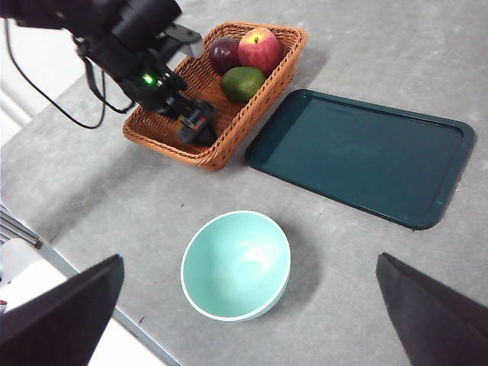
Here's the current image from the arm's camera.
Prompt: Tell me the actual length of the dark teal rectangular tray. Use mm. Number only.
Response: 267

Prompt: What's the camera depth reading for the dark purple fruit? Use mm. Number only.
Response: 565

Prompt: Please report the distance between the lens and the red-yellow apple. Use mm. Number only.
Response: 532

